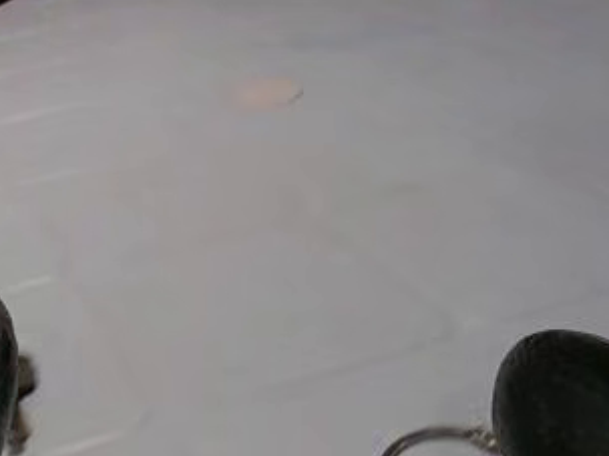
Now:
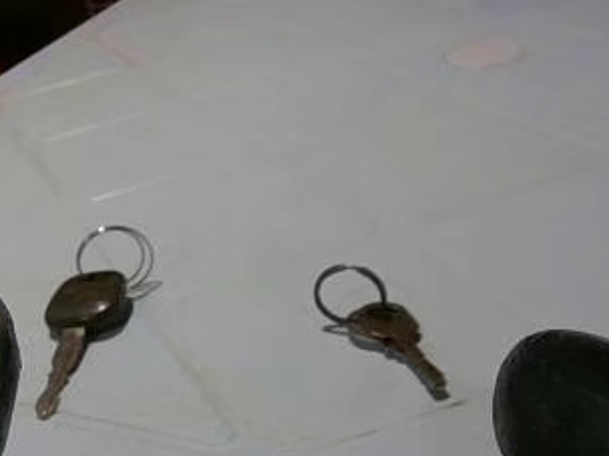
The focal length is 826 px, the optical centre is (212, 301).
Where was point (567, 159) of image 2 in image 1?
[269, 213]
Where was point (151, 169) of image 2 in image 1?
out of view
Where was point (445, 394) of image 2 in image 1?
[18, 451]
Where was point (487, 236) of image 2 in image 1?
[151, 288]
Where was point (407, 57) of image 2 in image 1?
[196, 94]
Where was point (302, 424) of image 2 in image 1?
out of view
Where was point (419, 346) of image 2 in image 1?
[25, 400]
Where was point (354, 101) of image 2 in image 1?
[123, 138]
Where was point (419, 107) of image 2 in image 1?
[175, 149]
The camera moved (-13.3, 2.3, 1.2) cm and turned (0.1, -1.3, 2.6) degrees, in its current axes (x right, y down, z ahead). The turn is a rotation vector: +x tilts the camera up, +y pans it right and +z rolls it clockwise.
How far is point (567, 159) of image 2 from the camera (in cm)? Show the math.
In image 1: (269, 213)
Lens distortion: small
Corrected for the turn = (269, 213) rotated by (-0.1, 1.3, -2.6) degrees = (284, 211)
Shift in x = 284 - 567 = -283 px
Pixels from centre = 284 - 212 = 72 px
Depth = (focal length × move right - pixels from centre × move ahead) / shift = (826 × (-13.3) - 72 × 1.2) / (-283) = (-10985.8 - 86.4) / (-283) = -11072.2 / (-283) = 39.1 cm
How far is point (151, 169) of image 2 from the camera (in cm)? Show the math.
In image 1: out of view, so can't triangulate
Depth by eye ≈ 46.8 cm
